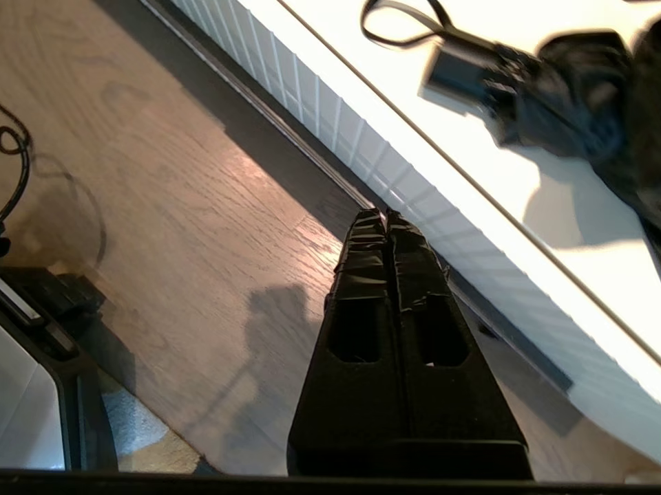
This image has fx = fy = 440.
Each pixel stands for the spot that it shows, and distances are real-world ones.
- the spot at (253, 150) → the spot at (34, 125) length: 35 cm
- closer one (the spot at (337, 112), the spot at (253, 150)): the spot at (337, 112)
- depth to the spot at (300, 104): 40 cm
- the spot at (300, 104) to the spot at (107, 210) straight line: 45 cm
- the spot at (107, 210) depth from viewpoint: 71 cm
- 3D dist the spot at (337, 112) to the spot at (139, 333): 53 cm
